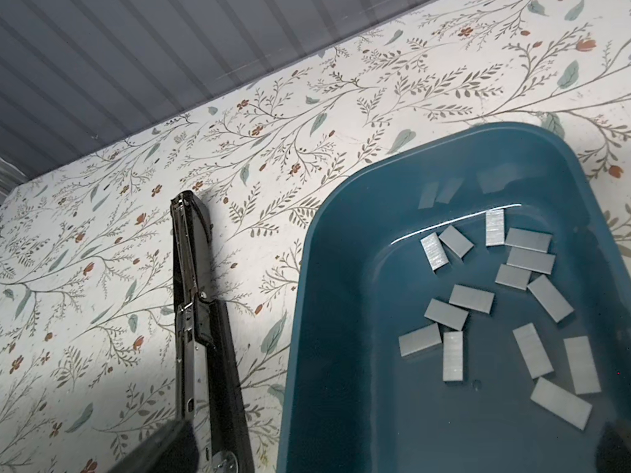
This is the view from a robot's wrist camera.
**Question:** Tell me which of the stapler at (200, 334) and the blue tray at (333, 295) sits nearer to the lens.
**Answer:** The blue tray

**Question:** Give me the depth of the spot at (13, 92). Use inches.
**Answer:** 28.4 inches

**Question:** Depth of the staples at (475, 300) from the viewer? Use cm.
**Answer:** 24.2 centimetres

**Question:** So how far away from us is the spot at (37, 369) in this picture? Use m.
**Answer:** 0.479 metres

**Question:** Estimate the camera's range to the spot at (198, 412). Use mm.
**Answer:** 294 millimetres

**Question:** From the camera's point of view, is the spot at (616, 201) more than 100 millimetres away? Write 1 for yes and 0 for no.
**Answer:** 1

